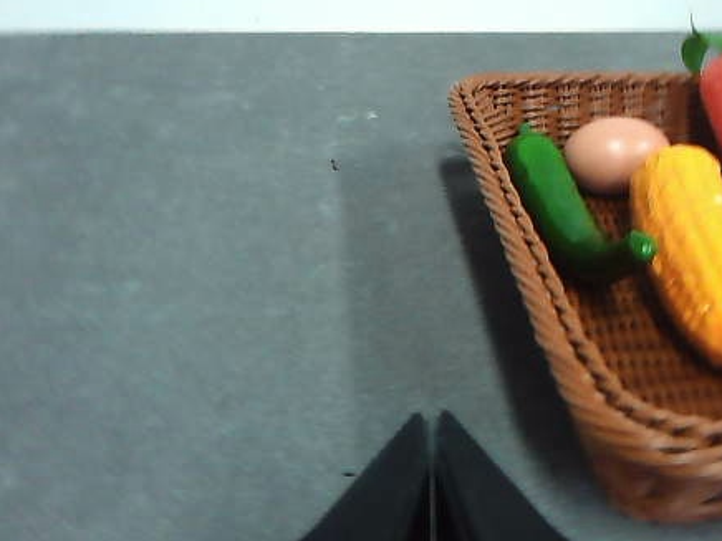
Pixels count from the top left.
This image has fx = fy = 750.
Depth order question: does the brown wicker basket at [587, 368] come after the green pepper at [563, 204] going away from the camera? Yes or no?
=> No
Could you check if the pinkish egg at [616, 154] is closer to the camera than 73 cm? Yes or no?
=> Yes
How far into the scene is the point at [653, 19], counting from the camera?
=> 73.4 cm
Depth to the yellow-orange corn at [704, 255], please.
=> 29.4 cm
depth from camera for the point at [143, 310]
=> 35.1 cm
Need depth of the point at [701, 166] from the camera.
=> 33.8 cm
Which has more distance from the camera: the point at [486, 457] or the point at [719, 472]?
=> The point at [719, 472]
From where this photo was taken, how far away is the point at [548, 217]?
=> 35.4 cm
